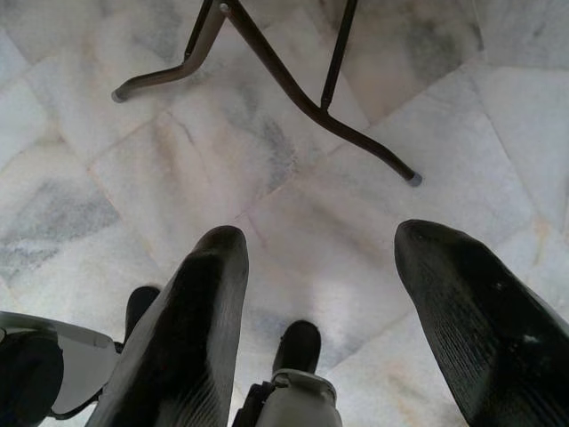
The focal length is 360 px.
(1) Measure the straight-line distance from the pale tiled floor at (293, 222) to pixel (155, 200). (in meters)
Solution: 0.273
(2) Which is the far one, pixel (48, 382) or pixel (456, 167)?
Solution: pixel (456, 167)
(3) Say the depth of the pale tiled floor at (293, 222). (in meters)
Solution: 0.681
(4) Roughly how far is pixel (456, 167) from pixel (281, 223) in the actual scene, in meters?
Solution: 0.354
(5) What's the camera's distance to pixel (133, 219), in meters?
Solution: 0.694
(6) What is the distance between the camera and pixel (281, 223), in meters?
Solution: 0.682
